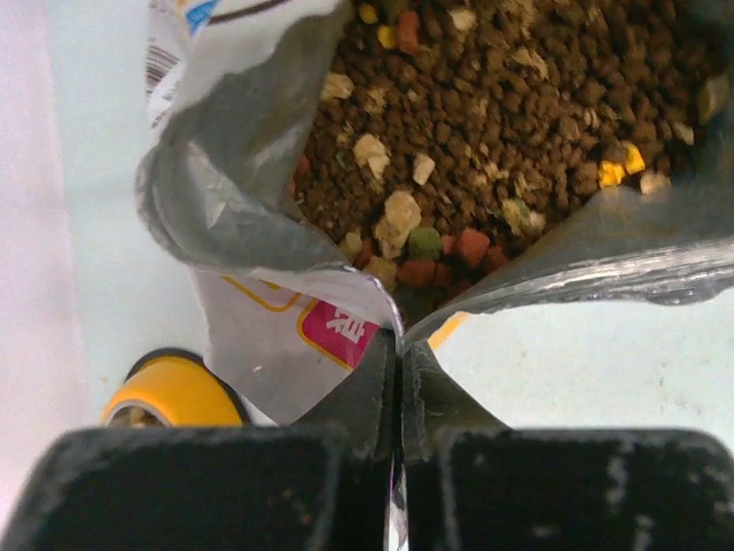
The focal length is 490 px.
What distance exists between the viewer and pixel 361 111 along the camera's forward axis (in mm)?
218

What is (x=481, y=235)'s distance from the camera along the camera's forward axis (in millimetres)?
204

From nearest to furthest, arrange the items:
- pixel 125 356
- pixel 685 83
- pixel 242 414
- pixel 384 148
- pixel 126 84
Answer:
1. pixel 685 83
2. pixel 384 148
3. pixel 242 414
4. pixel 126 84
5. pixel 125 356

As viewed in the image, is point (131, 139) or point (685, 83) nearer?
point (685, 83)

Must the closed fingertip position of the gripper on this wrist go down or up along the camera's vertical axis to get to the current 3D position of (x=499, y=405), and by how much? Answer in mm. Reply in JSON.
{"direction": "down", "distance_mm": 67}

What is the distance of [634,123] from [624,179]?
0.021 meters

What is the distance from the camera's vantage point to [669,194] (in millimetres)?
170

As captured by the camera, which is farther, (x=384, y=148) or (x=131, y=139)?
(x=131, y=139)

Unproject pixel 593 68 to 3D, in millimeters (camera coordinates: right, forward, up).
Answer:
(88, 183, 80)

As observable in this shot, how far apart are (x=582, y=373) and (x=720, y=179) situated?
0.156 m

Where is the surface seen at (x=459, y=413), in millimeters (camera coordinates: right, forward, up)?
(16, 81, -23)

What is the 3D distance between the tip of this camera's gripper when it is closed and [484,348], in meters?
0.182

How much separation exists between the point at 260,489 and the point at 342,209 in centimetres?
19.6

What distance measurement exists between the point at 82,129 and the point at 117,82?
81mm

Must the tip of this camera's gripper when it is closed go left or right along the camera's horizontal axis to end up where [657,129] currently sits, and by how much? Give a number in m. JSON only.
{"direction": "right", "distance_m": 0.099}

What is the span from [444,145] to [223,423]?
0.337 meters

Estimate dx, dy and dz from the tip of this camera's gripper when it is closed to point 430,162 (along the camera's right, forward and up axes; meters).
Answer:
(0.017, 0.058, 0.066)

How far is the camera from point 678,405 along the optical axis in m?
0.256

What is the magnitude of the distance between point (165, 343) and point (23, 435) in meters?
0.212

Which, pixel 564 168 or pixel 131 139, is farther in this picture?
pixel 131 139

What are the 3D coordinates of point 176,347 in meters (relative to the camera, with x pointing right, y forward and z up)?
(-0.184, 0.494, -0.070)

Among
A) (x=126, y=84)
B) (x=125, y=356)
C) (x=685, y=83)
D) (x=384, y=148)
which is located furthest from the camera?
(x=125, y=356)

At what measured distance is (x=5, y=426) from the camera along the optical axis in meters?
0.549

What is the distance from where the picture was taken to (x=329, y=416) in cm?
8.2

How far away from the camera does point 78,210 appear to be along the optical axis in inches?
22.30

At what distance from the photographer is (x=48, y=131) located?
57.9cm

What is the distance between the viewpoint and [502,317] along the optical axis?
30.6 centimetres
